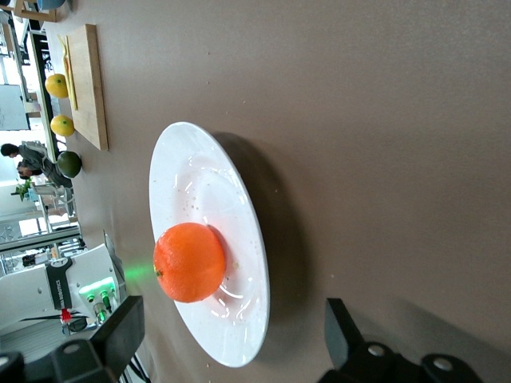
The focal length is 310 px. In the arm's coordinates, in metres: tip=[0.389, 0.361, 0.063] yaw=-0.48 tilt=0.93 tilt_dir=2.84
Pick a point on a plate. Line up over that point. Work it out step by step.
Plate: pixel (203, 179)
Spot straight below the gripper: (324, 265)
Offset right in the picture ≈ -0.151 m
Offset up in the picture ≈ 0.033 m
Picture right, in the arm's axes = (cos(yaw), sin(yaw)) = (cos(-0.48), sin(-0.48)) = (0.887, -0.462)
Picture up, in the arm's axes = (-sin(yaw), cos(yaw)) = (0.462, 0.887)
Move = offset right * picture right + offset up * picture up = -0.151 * (0.887, -0.462) + 0.033 * (0.462, 0.887) = (-0.119, 0.099) m
Goal = tip + move = (0.389, 0.361) + (-0.119, 0.099) = (0.270, 0.460) m
Distance to move = sqrt((-0.119)^2 + 0.099^2) = 0.155 m
Lined up to begin with (within 0.02 m)? 0.155 >= 0.02, so no
